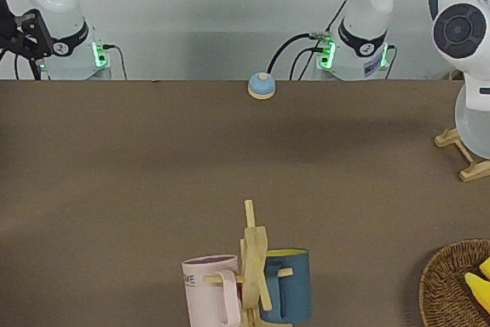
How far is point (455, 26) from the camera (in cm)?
70.8
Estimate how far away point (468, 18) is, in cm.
69.7
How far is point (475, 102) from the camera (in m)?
0.834
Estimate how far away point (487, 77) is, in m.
0.789
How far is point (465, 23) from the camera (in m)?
0.699
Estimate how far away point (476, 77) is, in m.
0.799
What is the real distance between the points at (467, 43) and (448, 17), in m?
0.045
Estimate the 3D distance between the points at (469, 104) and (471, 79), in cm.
4.0
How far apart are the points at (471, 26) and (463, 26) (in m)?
0.011
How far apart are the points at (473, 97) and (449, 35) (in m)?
0.165
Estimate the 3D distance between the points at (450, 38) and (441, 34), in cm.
1.4
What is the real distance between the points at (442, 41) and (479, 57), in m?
0.053
